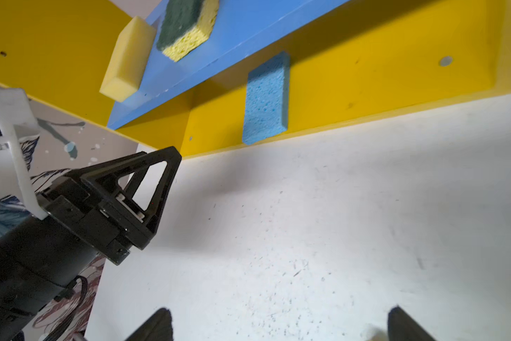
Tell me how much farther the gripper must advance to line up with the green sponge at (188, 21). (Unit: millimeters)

187 mm

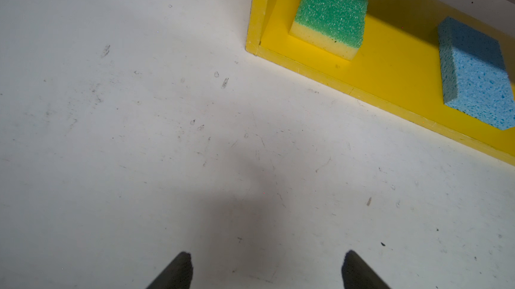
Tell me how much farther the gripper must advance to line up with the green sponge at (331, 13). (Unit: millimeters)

161 mm

